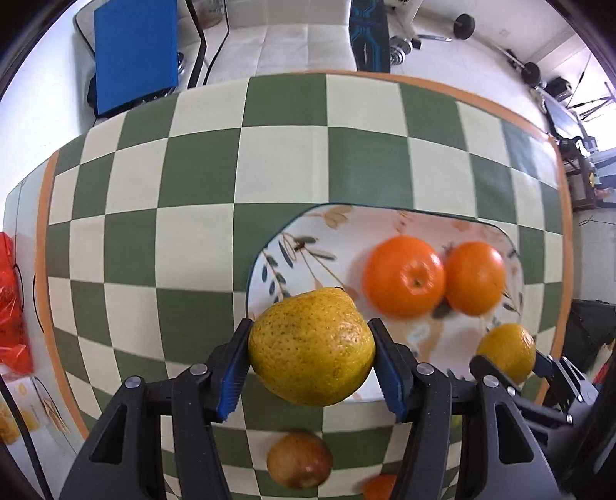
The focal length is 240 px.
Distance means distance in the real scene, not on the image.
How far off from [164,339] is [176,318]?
0.097 ft

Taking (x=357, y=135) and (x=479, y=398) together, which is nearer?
(x=479, y=398)

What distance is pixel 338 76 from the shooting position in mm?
189

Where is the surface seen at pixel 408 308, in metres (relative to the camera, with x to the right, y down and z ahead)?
(0.066, 0.032, 0.145)

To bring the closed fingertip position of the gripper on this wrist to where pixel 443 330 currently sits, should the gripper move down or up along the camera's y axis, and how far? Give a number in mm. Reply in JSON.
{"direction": "down", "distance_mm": 32}

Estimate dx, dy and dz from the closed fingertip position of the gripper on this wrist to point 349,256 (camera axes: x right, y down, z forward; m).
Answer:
(0.032, -0.038, 0.055)

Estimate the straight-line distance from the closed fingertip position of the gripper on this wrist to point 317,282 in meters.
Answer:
0.06

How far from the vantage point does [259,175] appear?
18.9 cm

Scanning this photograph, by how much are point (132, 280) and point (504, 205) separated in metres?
0.41

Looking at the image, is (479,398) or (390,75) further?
(390,75)

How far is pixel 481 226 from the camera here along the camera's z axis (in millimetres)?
172

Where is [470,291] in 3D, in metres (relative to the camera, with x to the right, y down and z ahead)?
(0.122, 0.024, 0.149)

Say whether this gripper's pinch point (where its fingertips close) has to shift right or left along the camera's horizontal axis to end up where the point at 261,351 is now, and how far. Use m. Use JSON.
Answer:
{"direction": "left", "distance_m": 0.019}

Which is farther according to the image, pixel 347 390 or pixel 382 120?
pixel 382 120

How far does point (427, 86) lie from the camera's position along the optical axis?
0.20 meters

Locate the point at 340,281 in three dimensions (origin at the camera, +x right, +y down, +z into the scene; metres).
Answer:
(0.024, 0.016, 0.186)

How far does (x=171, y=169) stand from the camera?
7.27 inches

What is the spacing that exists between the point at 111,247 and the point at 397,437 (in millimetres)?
378

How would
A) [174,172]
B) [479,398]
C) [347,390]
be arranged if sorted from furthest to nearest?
1. [174,172]
2. [347,390]
3. [479,398]

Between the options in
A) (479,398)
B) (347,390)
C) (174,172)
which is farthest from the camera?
(174,172)

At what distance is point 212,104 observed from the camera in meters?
0.18

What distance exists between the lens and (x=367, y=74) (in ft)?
0.64

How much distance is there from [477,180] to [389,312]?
0.18m

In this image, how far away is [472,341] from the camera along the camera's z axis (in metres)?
0.19

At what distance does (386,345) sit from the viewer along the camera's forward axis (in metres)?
0.09

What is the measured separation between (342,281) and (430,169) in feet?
0.46

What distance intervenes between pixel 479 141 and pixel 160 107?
367 millimetres
